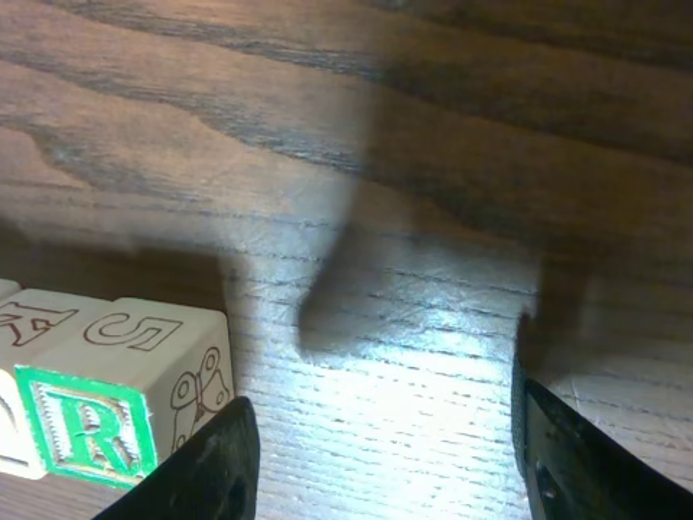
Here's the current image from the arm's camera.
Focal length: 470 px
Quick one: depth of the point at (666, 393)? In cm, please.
9.0 cm

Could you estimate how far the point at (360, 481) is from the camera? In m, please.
0.122 m

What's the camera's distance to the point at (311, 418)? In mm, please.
118 mm

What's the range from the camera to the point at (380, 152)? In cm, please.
8.9 cm

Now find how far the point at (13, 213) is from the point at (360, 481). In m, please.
0.111 m

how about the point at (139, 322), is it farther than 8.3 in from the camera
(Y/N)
N

